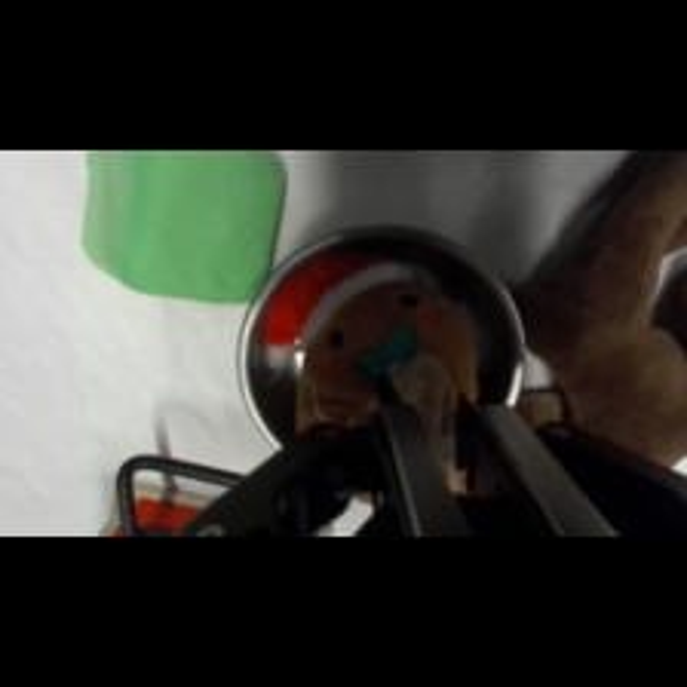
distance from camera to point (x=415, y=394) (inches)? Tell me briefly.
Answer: From the lens, point (x=415, y=394) is about 5.0 in away.
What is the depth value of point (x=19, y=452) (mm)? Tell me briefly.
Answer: The camera is separated from point (x=19, y=452) by 253 mm.
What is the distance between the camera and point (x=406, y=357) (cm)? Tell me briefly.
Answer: Seen from the camera, point (x=406, y=357) lies at a depth of 13.4 cm.
